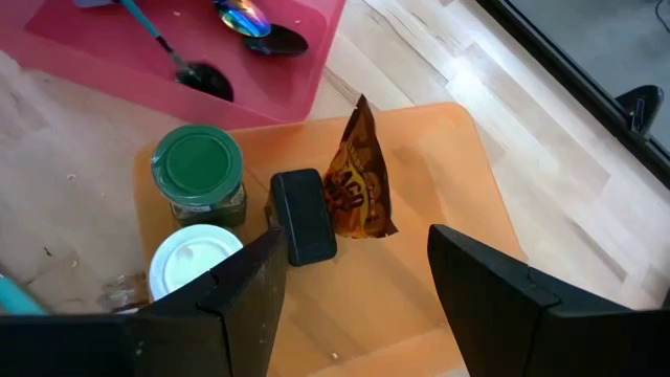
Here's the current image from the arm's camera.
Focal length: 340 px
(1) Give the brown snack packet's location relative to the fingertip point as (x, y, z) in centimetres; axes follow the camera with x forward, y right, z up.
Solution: [10.8, 0.2, 2.2]
